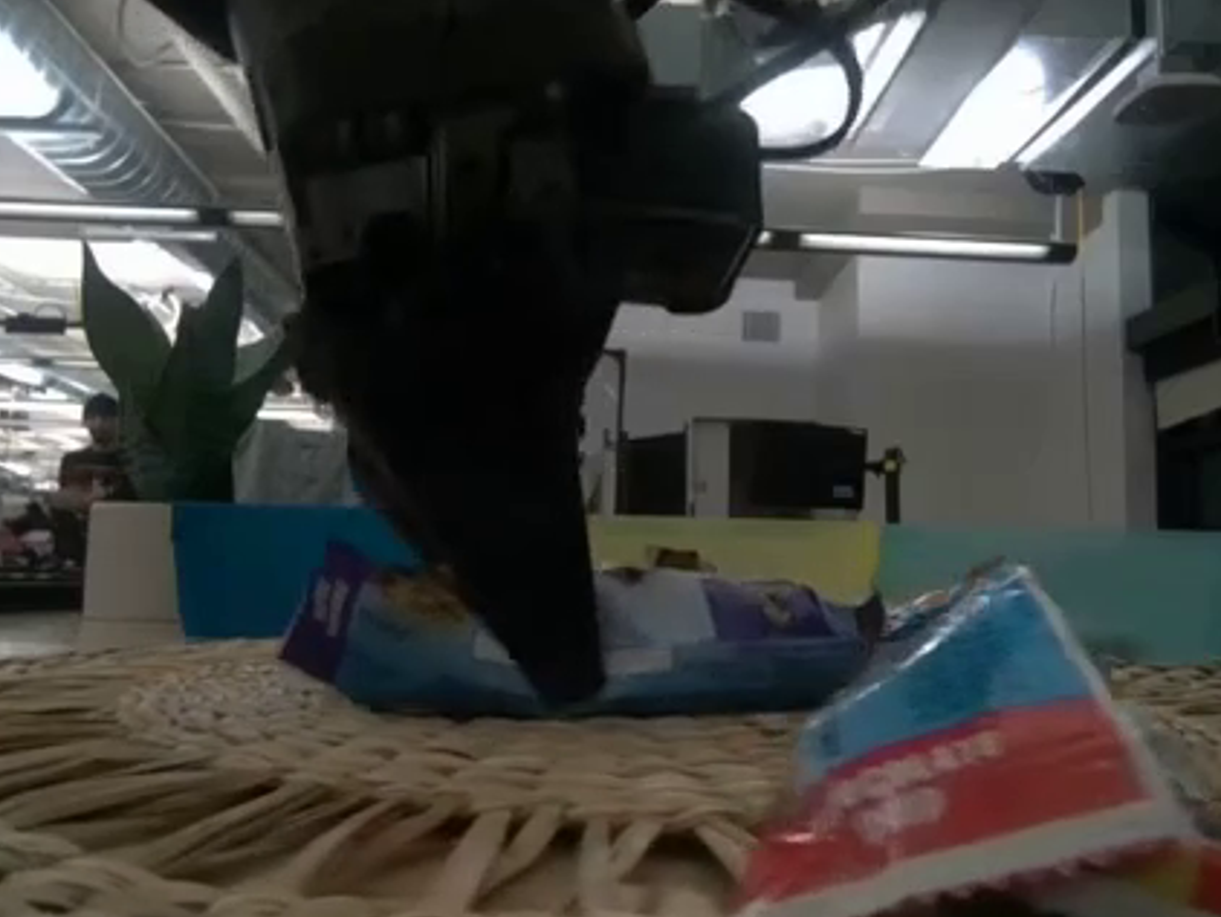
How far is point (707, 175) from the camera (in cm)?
21.5
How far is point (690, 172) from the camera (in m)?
0.214
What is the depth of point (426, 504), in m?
0.182
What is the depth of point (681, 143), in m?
0.216
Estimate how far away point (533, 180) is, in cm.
20.1
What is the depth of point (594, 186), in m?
0.210
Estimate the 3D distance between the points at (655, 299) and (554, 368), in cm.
7.5
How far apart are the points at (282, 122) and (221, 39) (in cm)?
17.1
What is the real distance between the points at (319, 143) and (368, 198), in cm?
7.4
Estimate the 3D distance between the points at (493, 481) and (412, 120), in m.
0.078
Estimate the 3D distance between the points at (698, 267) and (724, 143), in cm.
3.2
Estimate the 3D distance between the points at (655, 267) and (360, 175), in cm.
9.6
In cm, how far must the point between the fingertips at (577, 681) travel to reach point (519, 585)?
2.7
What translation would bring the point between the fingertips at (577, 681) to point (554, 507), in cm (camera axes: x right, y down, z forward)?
-0.4, -3.7, -1.0
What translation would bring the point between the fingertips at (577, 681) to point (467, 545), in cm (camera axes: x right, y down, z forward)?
-2.1, -2.9, -1.4
